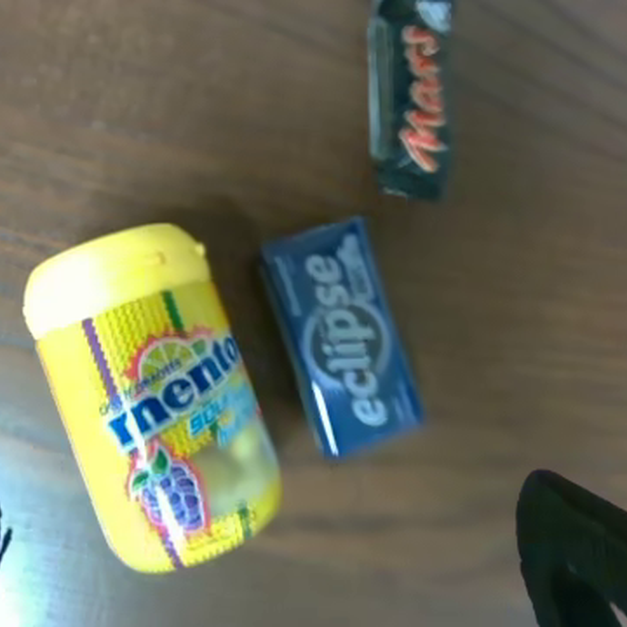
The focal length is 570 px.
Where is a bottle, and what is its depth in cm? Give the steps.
Pixel: (138, 350)
Edges: (98, 238), (211, 558)
Size in pixels = √((211 − 98)² + (558 − 238)²) = 339 px
Actual size ≈ 9.5 cm
Depth = focal length × actual size ÷ size in pixels = 570 × 9.5 ÷ 339 = 16.0 cm
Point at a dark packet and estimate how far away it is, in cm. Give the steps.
Pixel: (408, 25)
Edges: (369, 98), (445, 99)
Size in pixels = √((445 − 369)² + (99 − 98)²) = 76 px
Actual size ≈ 2.9 cm
Depth = focal length × actual size ÷ size in pixels = 570 × 2.9 ÷ 76 = 21.8 cm
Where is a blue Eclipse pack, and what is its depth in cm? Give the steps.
Pixel: (363, 403)
Edges: (308, 232), (374, 443)
Size in pixels = √((374 − 308)² + (443 − 232)²) = 221 px
Actual size ≈ 7.6 cm
Depth = focal length × actual size ÷ size in pixels = 570 × 7.6 ÷ 221 = 19.6 cm
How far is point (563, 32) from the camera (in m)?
0.237
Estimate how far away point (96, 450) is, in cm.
15.8
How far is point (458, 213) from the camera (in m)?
0.227
